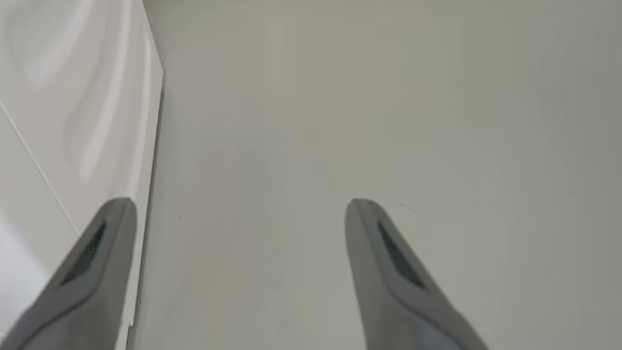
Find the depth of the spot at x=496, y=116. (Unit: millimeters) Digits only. 702
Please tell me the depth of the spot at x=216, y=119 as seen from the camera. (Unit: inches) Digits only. 29
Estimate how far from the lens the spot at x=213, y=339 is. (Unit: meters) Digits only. 0.51
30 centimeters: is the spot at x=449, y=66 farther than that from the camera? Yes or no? yes
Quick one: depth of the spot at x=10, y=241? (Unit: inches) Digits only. 12
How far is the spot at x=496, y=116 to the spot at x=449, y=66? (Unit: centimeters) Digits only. 12
